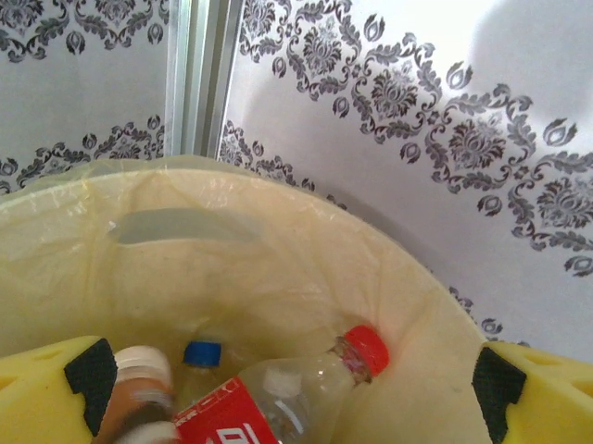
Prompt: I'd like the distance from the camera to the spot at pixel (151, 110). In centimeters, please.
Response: Approximately 31.5 centimeters.

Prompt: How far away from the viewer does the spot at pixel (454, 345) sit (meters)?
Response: Approximately 0.181 meters.

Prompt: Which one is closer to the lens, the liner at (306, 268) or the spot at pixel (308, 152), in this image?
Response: The liner at (306, 268).

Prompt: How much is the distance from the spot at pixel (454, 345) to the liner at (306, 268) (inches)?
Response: Approximately 3.7 inches.

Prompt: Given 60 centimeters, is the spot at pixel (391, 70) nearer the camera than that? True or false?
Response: True.

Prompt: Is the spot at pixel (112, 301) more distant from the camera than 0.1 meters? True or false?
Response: True.

